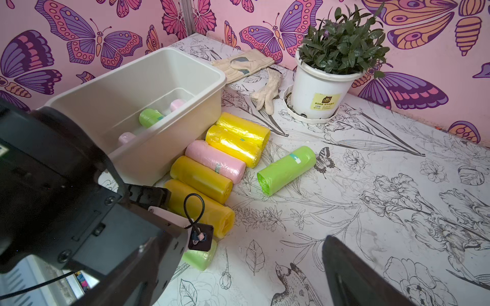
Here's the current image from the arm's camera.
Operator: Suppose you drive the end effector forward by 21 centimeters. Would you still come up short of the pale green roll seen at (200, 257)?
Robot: Nope
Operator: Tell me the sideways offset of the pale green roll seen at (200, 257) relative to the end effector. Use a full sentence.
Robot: Lining my fingers up with the pale green roll seen at (200, 257) takes a sideways move of 6.6 centimeters to the left.
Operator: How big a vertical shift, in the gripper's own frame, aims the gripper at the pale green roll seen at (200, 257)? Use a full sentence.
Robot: In the gripper's frame, the pale green roll seen at (200, 257) sits relative to its pointing line, up or down, at 17.6 centimeters down.
